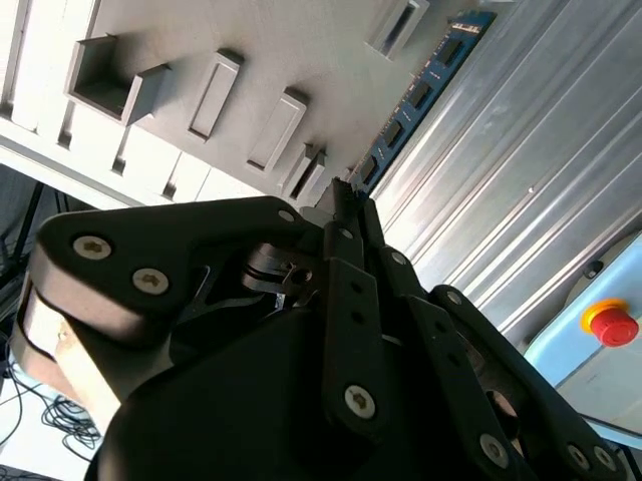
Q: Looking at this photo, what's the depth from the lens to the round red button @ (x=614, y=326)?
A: 0.293 m
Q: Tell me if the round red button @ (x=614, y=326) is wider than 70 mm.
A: nope
